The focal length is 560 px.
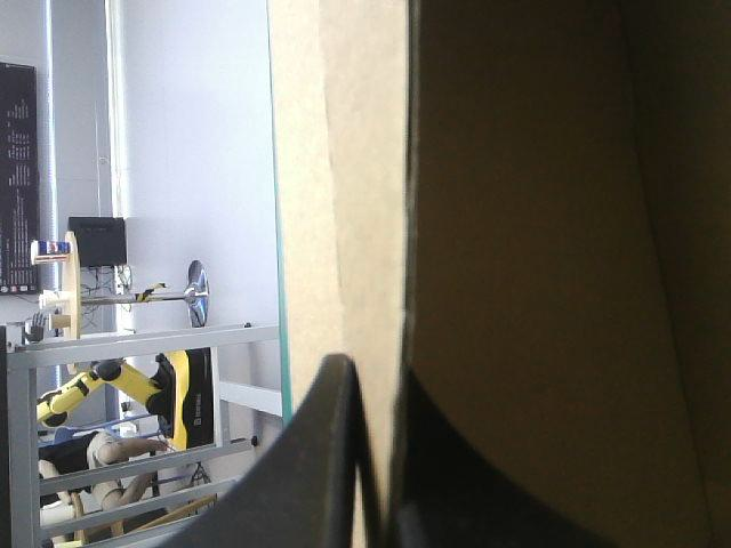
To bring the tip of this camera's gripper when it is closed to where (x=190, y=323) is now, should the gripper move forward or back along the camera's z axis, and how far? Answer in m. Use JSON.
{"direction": "forward", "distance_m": 3.054}

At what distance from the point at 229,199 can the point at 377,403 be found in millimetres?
2817

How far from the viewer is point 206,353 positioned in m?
2.60

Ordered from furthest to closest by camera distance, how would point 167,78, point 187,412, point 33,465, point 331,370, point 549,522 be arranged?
point 167,78, point 187,412, point 33,465, point 331,370, point 549,522

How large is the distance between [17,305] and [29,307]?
2.81 inches

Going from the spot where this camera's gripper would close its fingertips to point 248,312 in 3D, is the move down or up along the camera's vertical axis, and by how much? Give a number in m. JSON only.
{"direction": "down", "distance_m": 0.280}

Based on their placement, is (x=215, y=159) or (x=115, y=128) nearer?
(x=215, y=159)

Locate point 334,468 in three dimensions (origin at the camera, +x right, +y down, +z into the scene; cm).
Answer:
(-0.4, 2.9, 7.5)

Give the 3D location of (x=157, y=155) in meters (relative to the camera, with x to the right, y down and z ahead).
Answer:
(-1.327, -0.588, 3.695)

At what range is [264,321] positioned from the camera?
8.286 feet

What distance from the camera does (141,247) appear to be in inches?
156.75

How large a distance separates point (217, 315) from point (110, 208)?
1.84m

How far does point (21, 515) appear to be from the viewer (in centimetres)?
135.7

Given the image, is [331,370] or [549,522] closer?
[549,522]

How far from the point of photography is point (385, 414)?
0.09 m

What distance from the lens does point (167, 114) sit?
3530mm

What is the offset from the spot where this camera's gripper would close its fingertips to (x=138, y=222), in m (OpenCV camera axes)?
(-1.578, -0.202, 3.907)

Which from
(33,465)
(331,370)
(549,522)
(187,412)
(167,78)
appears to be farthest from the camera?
(167,78)

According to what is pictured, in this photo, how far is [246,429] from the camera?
262.1cm

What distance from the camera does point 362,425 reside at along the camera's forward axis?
0.320 ft

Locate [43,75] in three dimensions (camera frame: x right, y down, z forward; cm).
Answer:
(-224.4, -120.7, 404.2)

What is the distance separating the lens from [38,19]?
4.04 metres

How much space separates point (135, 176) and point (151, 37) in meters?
0.96

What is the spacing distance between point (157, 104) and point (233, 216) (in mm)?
1393

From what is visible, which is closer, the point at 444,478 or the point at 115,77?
the point at 444,478

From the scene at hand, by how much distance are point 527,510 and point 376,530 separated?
27 millimetres

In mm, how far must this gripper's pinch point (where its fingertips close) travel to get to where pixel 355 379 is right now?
19
